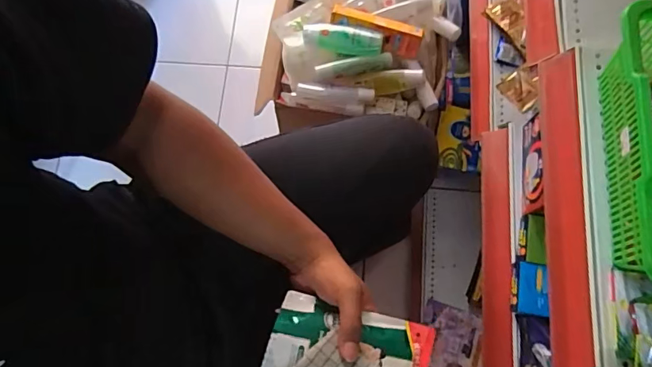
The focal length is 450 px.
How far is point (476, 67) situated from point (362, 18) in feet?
0.784

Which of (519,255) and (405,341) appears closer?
(405,341)

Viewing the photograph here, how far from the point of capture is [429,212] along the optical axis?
3.343ft

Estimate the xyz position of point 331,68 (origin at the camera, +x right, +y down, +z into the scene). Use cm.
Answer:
(1.0, -19.8, 78.4)

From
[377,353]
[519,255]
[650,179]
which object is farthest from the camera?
[519,255]

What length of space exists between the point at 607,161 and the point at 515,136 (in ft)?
0.719

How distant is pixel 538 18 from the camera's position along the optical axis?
0.540 m

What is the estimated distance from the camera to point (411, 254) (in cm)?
101.6

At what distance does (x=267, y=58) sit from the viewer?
83.1 centimetres

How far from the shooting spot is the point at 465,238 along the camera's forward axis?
0.973 m

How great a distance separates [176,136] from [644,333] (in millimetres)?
443

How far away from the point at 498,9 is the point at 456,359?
0.656 m

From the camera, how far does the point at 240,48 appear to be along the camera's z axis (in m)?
1.695

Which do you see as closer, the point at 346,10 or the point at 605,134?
the point at 605,134

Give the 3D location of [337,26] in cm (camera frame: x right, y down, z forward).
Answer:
(2.0, -26.9, 77.8)

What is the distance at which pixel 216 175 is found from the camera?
1.522 ft

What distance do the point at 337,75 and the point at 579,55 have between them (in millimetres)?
410

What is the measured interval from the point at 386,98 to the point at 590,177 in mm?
453

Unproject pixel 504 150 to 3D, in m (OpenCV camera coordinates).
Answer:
(0.256, -0.047, 0.651)

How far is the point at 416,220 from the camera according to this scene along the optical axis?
1.041m

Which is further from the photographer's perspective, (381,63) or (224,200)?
(381,63)

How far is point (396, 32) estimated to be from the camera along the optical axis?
0.772 metres

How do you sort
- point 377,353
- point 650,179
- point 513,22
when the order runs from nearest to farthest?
point 650,179, point 377,353, point 513,22
